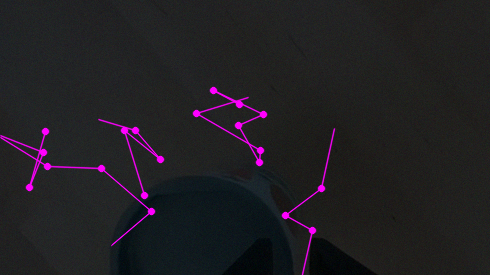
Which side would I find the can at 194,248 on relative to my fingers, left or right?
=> left
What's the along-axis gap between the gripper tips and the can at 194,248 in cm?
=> 1.6
